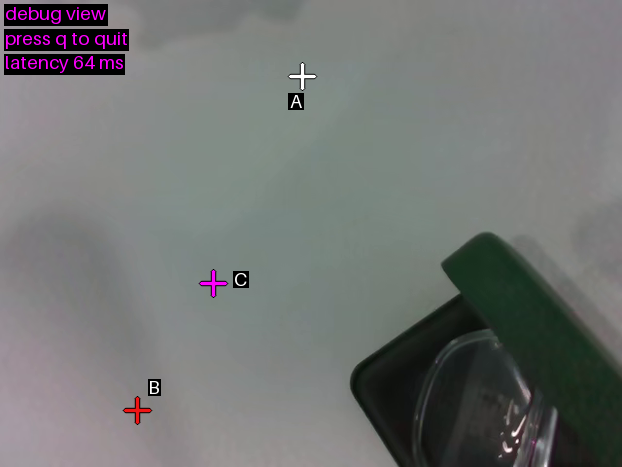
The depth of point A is 28.7 cm.
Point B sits 25.4 cm from the camera.
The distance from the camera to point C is 26.3 cm.
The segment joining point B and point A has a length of 17.0 cm.
